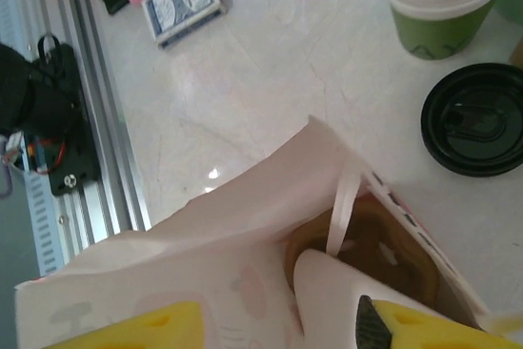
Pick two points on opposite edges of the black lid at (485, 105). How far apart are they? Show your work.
True span ≈ 8.9 cm
Edges: (485, 64), (485, 175)
Span in the image = 175 - 64 = 111 px
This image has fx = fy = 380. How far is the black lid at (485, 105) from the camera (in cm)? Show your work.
Depth = focal length × true span / span in the image = 380 × 8.9 / 111 = 30.5 cm
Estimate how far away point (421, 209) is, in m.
0.33
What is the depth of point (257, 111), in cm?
39.6
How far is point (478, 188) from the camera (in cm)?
31.9
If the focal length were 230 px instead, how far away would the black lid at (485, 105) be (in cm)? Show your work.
Depth = focal length × true span / span in the image = 230 × 8.9 / 111 = 18.4 cm
